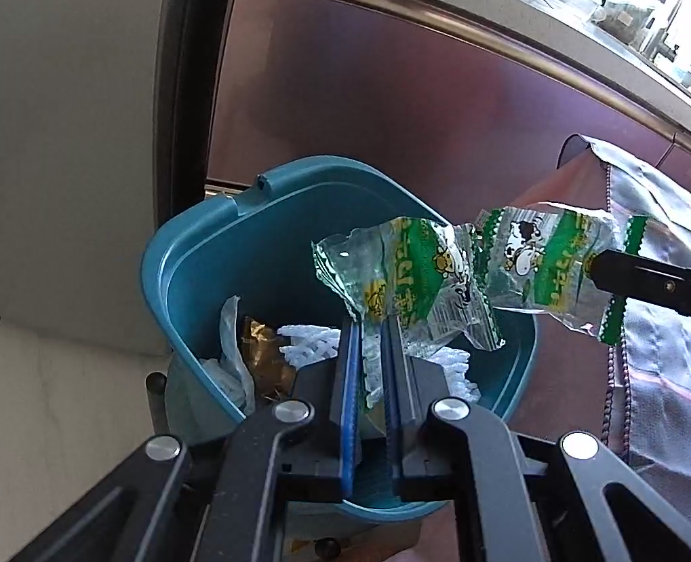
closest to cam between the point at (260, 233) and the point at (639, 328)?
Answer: The point at (639, 328)
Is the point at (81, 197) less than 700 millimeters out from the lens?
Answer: Yep
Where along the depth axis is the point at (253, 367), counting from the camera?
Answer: 292 millimeters
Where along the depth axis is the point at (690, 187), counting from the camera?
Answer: 600 millimeters
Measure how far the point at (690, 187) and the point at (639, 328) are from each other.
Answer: 689 millimeters
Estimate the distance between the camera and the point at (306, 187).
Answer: 270 millimeters
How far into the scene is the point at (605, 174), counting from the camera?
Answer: 276 millimeters
